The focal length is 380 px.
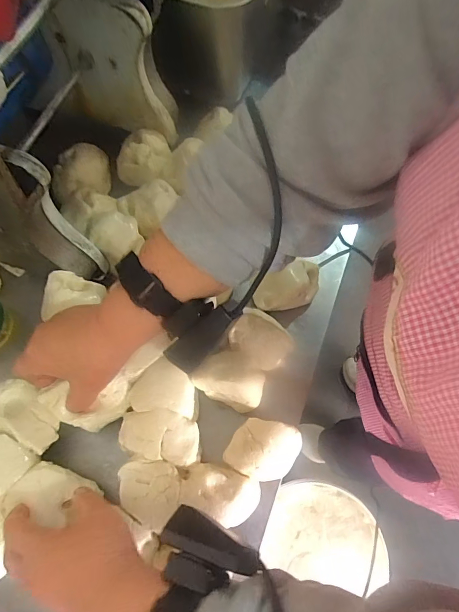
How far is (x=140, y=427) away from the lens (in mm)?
367

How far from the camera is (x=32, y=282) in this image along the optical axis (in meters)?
0.492

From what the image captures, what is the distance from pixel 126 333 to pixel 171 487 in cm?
14.6

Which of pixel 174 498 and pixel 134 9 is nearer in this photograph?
pixel 174 498

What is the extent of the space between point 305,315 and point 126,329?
230mm

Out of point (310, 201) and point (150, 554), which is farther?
point (150, 554)

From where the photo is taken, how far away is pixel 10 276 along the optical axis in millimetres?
495

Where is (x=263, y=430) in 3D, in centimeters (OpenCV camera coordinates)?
(3.4, 12.3, 36.3)

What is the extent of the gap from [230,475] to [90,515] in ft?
0.398

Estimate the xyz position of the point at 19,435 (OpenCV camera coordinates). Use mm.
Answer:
(-199, 126, 373)

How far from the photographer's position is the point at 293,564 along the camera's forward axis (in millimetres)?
711

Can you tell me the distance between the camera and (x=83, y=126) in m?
0.553

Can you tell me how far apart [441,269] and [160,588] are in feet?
0.860

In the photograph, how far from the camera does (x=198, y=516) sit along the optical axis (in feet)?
0.916

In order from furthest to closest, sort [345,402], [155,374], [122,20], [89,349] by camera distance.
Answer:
[345,402] → [122,20] → [155,374] → [89,349]

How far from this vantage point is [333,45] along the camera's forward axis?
0.693 ft

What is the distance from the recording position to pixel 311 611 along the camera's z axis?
8.26 inches

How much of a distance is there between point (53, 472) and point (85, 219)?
28.7 cm

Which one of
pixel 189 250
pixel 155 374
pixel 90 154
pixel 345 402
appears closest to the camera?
pixel 189 250

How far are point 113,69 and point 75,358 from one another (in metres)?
0.347

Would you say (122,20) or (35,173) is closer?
(35,173)

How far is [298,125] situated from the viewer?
234 mm

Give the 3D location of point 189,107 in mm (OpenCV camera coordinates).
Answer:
(-60, -308, 639)
